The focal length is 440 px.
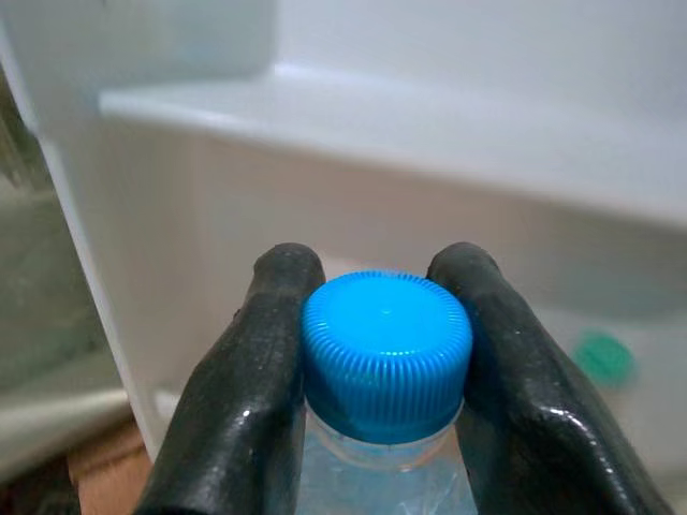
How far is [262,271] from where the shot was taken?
0.085m

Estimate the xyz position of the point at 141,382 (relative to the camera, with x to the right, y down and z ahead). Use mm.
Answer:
(-133, 86, 281)

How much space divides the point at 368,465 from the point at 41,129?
183mm

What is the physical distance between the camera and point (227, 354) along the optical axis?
6.2 cm

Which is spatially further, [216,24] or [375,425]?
[216,24]

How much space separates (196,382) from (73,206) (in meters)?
0.175

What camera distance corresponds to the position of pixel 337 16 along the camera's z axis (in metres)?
0.183

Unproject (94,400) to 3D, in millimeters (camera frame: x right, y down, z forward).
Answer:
(-223, 133, 382)

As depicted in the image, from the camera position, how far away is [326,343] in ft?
0.219

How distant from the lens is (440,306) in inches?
2.92

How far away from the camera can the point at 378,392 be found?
6.4 centimetres

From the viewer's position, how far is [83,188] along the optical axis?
19.5 centimetres

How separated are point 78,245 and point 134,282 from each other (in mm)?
41

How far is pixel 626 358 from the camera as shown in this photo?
219 millimetres

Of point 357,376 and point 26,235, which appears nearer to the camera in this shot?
point 357,376

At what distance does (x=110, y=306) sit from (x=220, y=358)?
0.674 feet

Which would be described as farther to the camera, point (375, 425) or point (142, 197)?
point (142, 197)

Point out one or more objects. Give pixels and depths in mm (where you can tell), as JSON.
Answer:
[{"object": "clear water bottle", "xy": [384, 430]}, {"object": "green-capped bottle", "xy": [604, 359], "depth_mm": 224}, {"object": "bright blue cap", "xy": [386, 353], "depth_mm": 64}]
